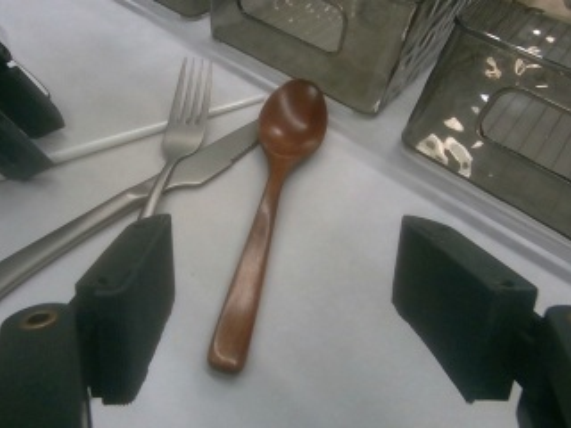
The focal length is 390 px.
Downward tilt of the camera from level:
53°
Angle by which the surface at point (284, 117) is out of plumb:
73°
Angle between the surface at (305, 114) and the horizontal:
17°
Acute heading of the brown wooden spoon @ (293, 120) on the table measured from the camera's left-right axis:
75°
